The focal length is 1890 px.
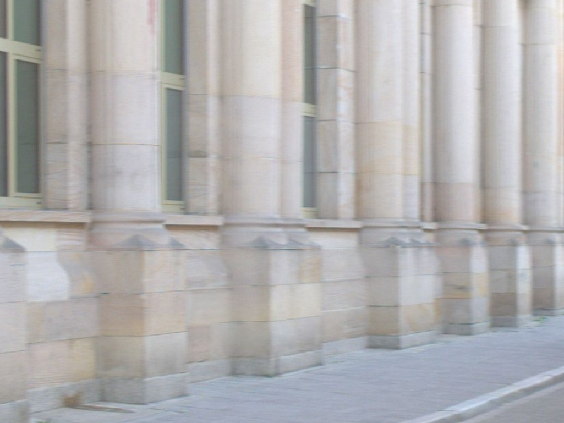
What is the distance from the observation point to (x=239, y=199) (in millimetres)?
18574

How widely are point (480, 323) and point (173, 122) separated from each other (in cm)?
925

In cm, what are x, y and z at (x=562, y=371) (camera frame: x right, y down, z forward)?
(311, 176, 2089)

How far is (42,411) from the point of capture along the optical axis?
13.5m

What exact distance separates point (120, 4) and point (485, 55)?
11.3 metres

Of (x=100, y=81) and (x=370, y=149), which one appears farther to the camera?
(x=370, y=149)

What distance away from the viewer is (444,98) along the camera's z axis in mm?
26031

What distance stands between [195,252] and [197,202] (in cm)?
223

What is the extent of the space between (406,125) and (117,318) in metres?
8.03

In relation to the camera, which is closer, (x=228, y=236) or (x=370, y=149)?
(x=228, y=236)

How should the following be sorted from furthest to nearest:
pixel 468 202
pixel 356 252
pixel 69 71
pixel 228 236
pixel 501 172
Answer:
pixel 501 172, pixel 468 202, pixel 356 252, pixel 228 236, pixel 69 71

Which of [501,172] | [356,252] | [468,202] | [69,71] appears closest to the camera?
[69,71]

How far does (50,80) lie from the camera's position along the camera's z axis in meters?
15.6

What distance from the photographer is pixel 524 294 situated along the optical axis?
28.6 m

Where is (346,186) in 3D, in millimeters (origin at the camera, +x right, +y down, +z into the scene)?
(761, -297, 22299)

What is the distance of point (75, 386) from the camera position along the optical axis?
49.0 ft

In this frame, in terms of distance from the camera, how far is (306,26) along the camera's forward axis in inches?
758

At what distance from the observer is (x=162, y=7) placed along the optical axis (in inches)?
623

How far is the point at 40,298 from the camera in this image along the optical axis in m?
14.1

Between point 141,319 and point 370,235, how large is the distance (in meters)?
7.43

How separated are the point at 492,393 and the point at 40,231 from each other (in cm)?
540

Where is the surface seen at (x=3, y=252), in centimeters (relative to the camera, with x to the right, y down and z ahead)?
(-193, 28, 1301)

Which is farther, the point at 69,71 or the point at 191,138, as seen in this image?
the point at 191,138
